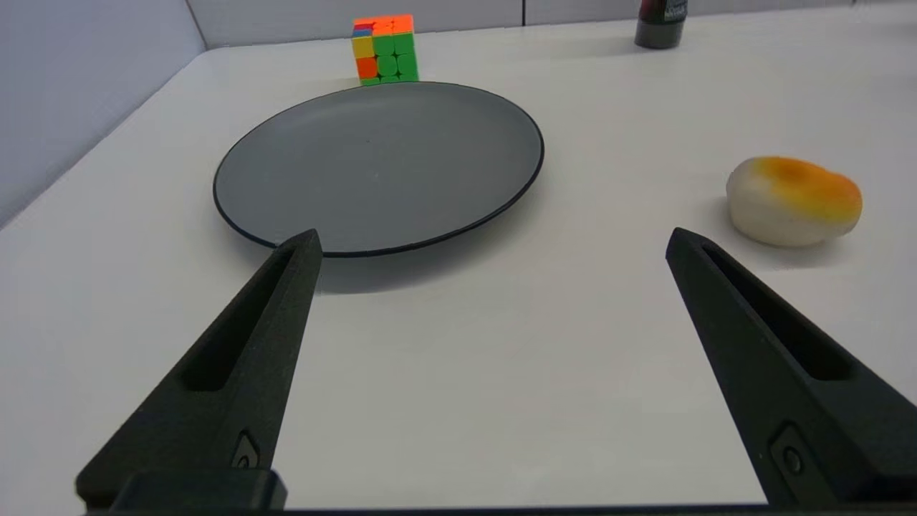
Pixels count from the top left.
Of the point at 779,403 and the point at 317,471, the point at 317,471 is lower.
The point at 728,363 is 9.8 centimetres above the table.
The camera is 18.0 centimetres above the table.
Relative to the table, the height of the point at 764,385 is 10.5 centimetres.
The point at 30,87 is 5.6 centimetres above the table.
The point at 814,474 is 10.5 centimetres above the table.
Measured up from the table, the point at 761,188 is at 3.0 centimetres.
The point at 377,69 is 2.6 centimetres above the table.
